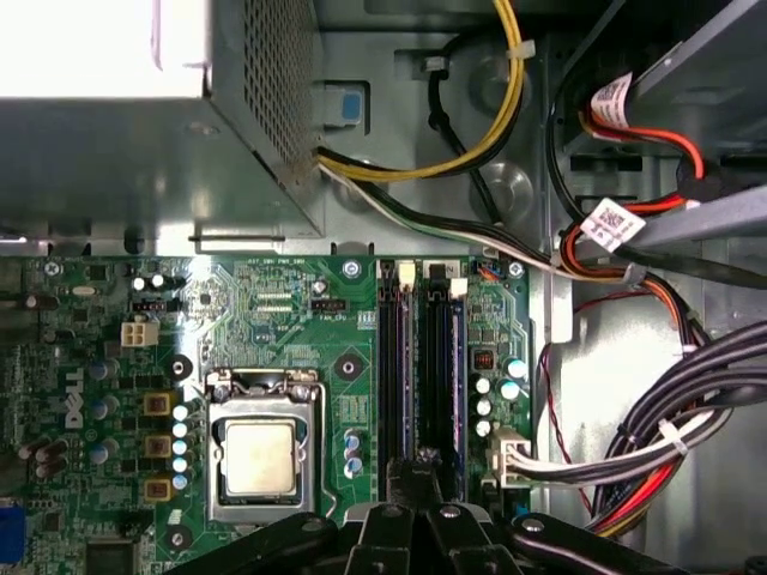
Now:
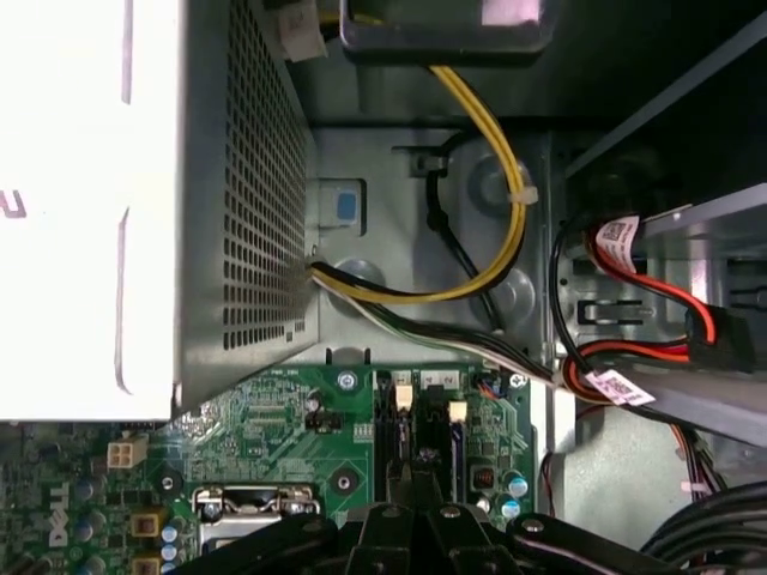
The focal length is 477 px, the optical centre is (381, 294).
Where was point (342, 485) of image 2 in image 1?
[346, 370]
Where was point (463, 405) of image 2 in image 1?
[464, 281]
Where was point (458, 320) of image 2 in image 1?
[459, 216]
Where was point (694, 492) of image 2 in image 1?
[684, 353]
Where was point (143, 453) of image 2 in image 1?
[154, 338]
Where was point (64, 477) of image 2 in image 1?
[78, 363]
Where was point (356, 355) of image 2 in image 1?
[360, 248]
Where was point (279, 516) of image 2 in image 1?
[286, 397]
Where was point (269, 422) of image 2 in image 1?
[276, 310]
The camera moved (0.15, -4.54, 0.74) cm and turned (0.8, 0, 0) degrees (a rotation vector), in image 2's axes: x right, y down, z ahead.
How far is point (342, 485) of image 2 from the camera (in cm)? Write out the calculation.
In image 1: (346, 370)
Lens distortion: small
Without the rotation = (346, 370) rotated by (-0.8, 0, 0) degrees = (346, 377)
Parallax in y = 377 - 485 = -108 px
Pixels from centre = 377 - 294 = 83 px
Depth = (focal length * move down - pixels from centre * move ahead) / parallax = (477 * (-4.54) - 83 * 0.74) / (-108) = (-2165.58 - 61.42) / (-108) = -2227 / (-108) = 20.6 cm
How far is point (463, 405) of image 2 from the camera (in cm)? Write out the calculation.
In image 1: (464, 281)
Lens distortion: small
Without the rotation = (464, 281) rotated by (-0.8, 0, 0) degrees = (464, 288)
Parallax in y = 288 - 405 = -117 px
Pixels from centre = 288 - 294 = -6 px
Depth = (focal length * move down - pixels from centre * move ahead) / parallax = (477 * (-4.54) - (-6) * 0.74) / (-117) = (-2165.58 - (-4.44)) / (-117) = -2161.14 / (-117) = 18.5 cm
